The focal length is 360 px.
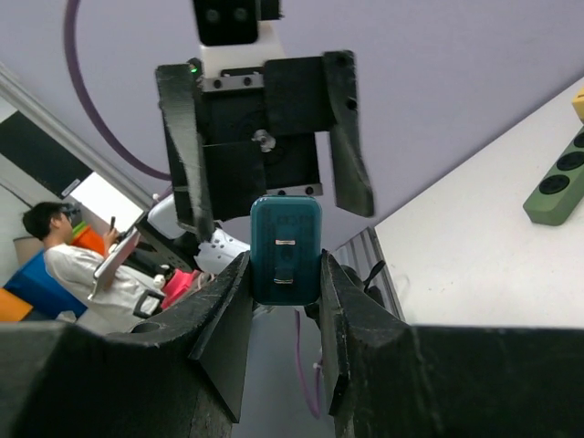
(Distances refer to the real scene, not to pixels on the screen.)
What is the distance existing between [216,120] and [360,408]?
8.92 inches

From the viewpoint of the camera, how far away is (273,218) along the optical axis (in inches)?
5.05

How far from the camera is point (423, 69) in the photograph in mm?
656

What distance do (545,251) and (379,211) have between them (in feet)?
1.212

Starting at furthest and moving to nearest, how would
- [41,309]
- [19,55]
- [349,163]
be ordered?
[41,309] → [19,55] → [349,163]

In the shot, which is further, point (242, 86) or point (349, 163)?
point (242, 86)

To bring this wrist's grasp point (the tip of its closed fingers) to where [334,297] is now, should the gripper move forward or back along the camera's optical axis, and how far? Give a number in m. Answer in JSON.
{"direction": "back", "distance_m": 0.053}

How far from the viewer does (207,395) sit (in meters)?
0.069

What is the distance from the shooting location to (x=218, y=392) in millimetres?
78

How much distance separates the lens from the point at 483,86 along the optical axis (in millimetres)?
670

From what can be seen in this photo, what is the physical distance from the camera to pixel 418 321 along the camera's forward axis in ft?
1.737

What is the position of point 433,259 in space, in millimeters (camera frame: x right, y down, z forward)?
(225, 71, 597)

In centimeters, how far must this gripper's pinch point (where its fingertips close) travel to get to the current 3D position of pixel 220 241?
43.8

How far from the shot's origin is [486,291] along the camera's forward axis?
48.2 cm

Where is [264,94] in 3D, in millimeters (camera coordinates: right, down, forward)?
(-24, -83, 243)

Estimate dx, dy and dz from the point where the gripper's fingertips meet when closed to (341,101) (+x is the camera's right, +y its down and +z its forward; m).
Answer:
(0.031, -0.088, 0.067)

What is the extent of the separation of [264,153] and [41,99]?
0.659m

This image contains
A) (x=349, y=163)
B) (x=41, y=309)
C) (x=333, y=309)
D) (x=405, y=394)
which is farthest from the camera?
(x=41, y=309)

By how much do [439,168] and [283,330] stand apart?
1.564 feet

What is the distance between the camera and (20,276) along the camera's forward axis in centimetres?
219.5

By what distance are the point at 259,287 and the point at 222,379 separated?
1.99 inches

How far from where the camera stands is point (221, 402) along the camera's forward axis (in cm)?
8.3

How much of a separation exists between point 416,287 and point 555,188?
241 millimetres

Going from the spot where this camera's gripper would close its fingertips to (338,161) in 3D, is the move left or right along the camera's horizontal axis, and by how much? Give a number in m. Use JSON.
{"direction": "right", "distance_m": 0.029}

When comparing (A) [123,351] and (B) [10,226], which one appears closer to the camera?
(A) [123,351]

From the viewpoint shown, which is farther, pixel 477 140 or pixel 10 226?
pixel 10 226

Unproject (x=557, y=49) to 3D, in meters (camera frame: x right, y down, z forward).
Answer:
(0.466, -0.302, 0.641)
